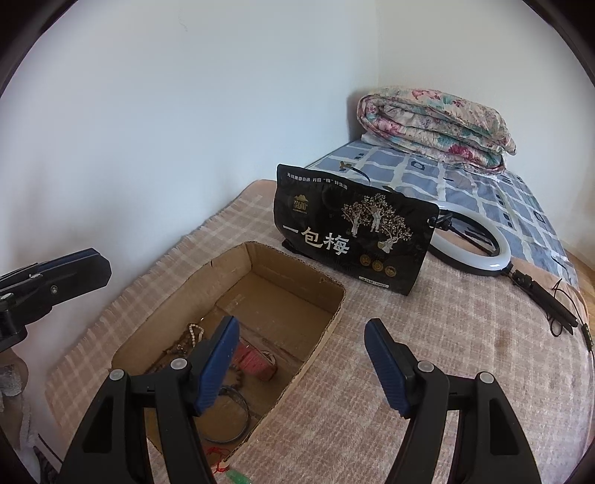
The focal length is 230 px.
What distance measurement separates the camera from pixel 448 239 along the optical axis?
0.394 m

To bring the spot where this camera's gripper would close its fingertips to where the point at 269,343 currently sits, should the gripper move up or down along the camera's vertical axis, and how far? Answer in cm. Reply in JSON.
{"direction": "down", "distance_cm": 6.7}

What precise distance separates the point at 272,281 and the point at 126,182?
0.993ft

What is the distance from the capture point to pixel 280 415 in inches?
7.93

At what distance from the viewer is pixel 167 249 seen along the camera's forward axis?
415 millimetres

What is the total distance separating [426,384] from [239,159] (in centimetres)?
55.4

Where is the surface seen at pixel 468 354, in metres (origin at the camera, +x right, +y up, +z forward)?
(0.227, -0.129, 0.223)

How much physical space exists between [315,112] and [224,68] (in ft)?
1.354

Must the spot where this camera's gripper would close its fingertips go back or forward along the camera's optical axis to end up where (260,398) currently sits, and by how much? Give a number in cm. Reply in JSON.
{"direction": "forward", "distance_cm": 8.4}

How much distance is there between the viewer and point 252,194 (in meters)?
0.532

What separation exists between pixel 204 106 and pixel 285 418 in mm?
527

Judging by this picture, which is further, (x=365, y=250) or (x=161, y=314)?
(x=365, y=250)

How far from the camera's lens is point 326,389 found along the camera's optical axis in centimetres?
22.2

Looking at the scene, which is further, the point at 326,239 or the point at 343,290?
the point at 326,239

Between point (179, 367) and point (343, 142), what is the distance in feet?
3.518

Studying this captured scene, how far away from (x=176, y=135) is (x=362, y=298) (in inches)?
16.85

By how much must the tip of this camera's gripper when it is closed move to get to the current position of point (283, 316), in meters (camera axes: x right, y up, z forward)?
(-0.021, -0.039, 0.162)

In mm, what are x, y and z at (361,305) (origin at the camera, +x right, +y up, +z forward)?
(86, -64, 302)

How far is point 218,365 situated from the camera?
8.2 cm

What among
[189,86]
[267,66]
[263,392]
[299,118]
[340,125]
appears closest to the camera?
[263,392]

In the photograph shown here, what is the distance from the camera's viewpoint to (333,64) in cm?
64.0

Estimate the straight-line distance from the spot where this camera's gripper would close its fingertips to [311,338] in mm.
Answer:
149

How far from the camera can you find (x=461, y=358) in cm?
22.1

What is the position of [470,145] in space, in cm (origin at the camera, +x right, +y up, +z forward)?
(73.6, 48.6, 68.6)

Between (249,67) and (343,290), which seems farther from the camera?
(249,67)

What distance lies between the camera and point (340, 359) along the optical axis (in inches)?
9.74

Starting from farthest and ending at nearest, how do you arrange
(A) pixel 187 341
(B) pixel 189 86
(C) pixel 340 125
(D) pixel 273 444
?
(C) pixel 340 125 → (B) pixel 189 86 → (A) pixel 187 341 → (D) pixel 273 444
